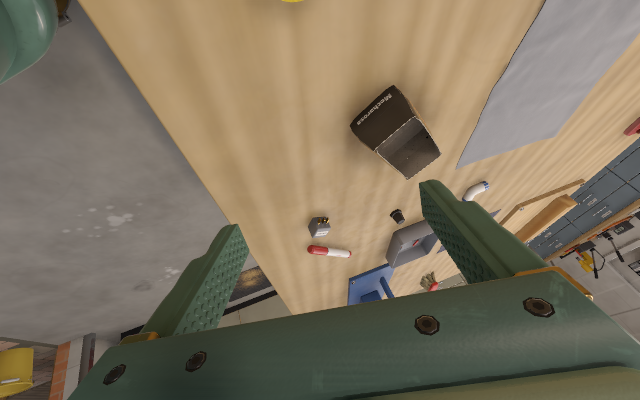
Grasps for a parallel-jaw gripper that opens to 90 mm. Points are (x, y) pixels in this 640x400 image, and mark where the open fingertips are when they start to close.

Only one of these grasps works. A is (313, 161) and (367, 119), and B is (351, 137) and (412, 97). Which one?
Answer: B

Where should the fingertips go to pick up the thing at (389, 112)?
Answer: [[350, 138], [411, 91]]

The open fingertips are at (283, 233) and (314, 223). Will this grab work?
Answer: No

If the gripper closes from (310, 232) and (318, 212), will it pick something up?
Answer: Yes

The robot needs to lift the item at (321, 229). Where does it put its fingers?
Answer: [[305, 223], [330, 221]]

